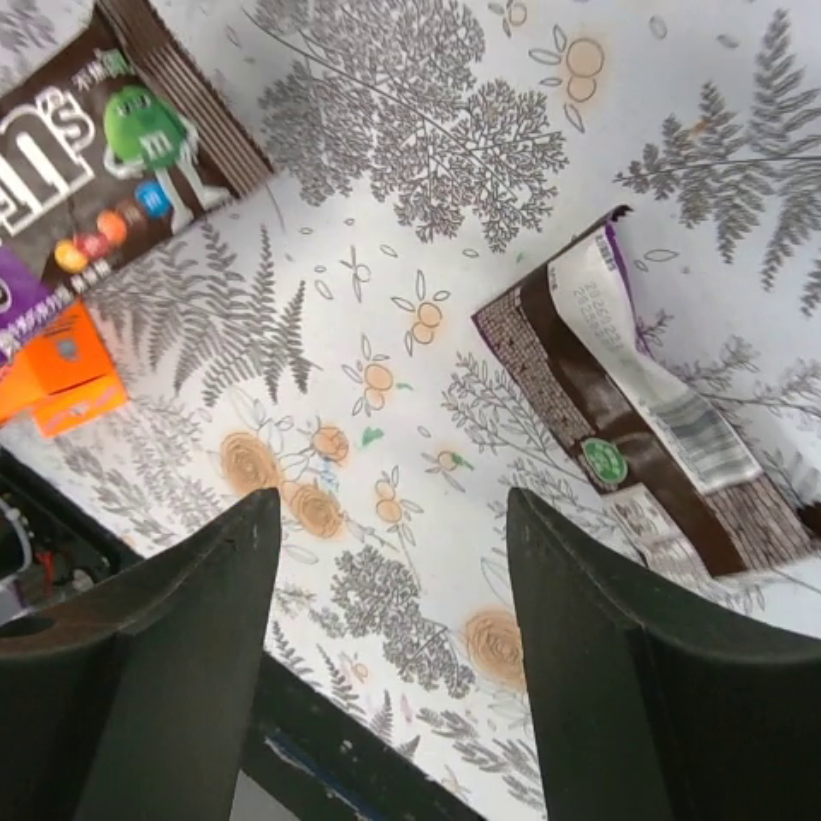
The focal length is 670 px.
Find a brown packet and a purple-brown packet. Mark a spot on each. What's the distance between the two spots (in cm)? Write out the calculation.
Brown packet: pixel (664, 460), depth ~ 20.2 cm
Purple-brown packet: pixel (113, 146), depth ~ 18.3 cm
Difference in the image plane ~ 18.1 cm
Depth difference = 20.2 - 18.3 = 1.9 cm
Total distance = sqrt(difference in the image plane**2 + depth difference**2) = sqrt(18.1**2 + 1.9**2) = 18.2 cm
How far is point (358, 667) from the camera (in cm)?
34.3
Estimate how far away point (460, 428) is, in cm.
25.8
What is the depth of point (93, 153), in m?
0.184
